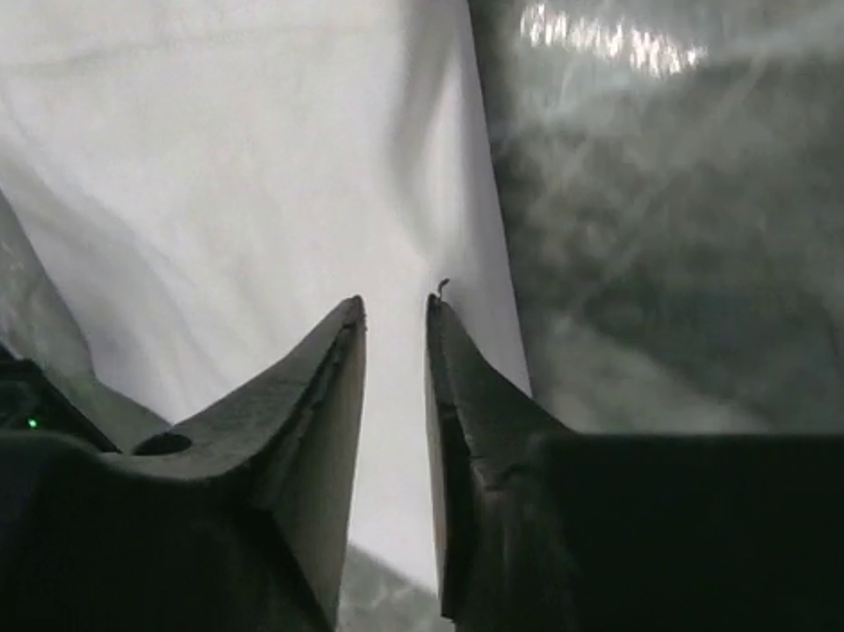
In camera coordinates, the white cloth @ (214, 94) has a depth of 179 millimetres.
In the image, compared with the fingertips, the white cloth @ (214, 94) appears higher.
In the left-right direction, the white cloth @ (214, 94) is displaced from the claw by 47 millimetres to the left.
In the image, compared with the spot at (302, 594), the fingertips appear higher.
